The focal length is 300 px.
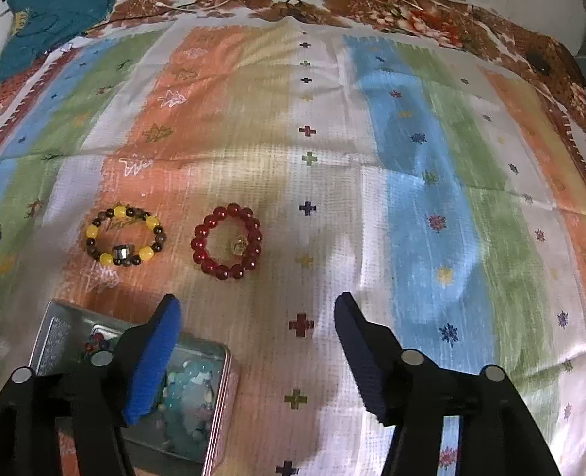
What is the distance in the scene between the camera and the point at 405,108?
15.11 inches

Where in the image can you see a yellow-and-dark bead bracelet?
(125, 237)

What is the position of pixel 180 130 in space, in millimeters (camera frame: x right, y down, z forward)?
(-137, -133, 332)

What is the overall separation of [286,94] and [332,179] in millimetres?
161

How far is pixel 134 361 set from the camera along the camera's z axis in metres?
0.07

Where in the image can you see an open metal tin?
(210, 415)

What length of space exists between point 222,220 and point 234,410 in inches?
6.76

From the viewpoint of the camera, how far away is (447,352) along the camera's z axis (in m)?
0.23

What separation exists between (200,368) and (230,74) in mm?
399

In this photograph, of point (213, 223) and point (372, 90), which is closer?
point (213, 223)

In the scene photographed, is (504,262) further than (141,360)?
Yes

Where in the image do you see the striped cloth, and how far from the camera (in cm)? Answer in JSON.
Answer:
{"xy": [409, 182], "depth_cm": 31.0}

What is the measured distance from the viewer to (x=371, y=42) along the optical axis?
1.607 ft

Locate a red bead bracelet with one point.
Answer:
(225, 243)

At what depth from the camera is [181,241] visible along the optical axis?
10.48 inches

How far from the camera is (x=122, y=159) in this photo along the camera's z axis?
290 millimetres

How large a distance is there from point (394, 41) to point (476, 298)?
0.54 m

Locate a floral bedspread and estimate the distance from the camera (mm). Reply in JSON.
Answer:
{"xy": [409, 8], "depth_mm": 577}

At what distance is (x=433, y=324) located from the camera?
0.24 m

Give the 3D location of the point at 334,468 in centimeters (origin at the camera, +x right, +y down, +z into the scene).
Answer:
(3.6, 16.8, 16.9)

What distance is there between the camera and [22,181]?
27.5 cm

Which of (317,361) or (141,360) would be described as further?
(317,361)
